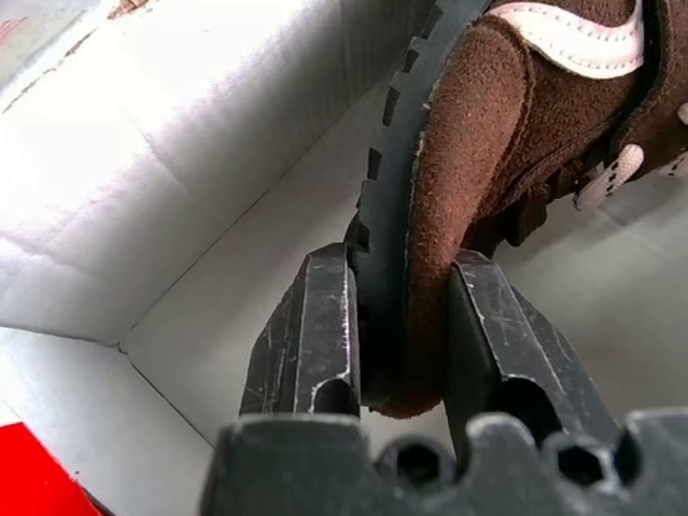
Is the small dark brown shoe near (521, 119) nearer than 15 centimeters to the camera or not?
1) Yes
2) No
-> 1)
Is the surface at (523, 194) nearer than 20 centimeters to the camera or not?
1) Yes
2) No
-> 1)
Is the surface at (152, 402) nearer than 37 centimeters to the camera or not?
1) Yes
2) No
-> 1)
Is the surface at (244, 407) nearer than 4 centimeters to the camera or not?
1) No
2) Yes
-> 1)
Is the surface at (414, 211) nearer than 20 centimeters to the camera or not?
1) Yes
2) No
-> 1)
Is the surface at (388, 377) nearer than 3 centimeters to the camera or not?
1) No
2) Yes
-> 1)
